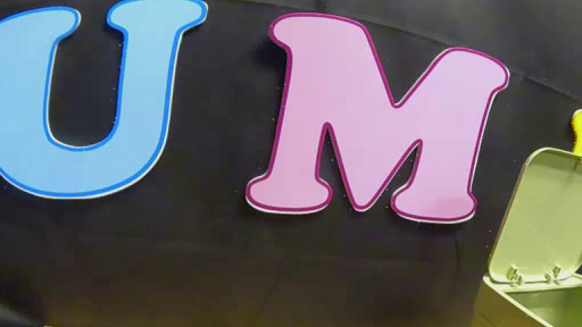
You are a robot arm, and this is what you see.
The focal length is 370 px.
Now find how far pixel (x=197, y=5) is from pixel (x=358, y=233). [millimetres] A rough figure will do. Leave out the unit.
417
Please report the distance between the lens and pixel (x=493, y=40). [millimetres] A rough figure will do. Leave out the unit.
477
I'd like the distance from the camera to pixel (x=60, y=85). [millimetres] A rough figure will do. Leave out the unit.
394
